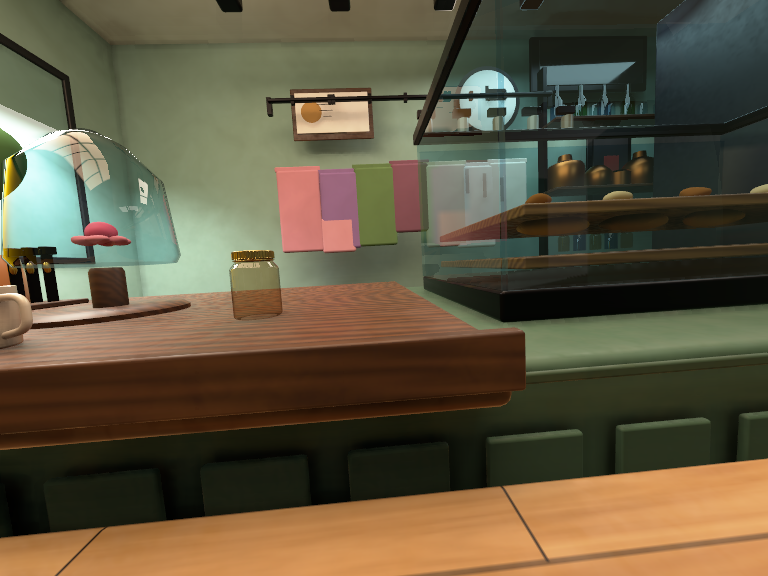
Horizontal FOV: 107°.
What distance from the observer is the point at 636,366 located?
1.184ft

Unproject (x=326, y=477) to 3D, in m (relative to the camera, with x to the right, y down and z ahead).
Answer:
(-0.076, 0.251, 0.375)

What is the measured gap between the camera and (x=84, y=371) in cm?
24.9

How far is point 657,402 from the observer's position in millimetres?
395

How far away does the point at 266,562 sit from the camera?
235 millimetres

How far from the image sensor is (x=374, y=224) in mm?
2391

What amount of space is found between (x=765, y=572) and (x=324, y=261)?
2.789 m

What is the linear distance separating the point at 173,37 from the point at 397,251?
2743 mm

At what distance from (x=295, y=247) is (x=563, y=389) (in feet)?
7.426

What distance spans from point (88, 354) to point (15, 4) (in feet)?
10.398

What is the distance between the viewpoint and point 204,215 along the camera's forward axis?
2711 mm

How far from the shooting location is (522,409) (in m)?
0.384

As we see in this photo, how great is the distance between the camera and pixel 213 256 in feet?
9.012

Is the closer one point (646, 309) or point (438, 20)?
point (646, 309)

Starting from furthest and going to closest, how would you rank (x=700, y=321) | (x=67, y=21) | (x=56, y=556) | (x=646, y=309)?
1. (x=67, y=21)
2. (x=646, y=309)
3. (x=700, y=321)
4. (x=56, y=556)

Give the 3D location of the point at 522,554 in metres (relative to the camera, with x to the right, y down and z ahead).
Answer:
(0.112, 0.216, 0.230)

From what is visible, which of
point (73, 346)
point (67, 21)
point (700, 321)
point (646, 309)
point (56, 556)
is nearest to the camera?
point (56, 556)

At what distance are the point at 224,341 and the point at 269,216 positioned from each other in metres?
2.646

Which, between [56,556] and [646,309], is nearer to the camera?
[56,556]

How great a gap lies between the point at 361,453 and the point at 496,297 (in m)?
0.425

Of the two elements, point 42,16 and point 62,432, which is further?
point 42,16

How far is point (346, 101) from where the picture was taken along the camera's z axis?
235.1 cm

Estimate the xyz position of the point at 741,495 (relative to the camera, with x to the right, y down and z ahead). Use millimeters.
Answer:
(344, 199, 272)
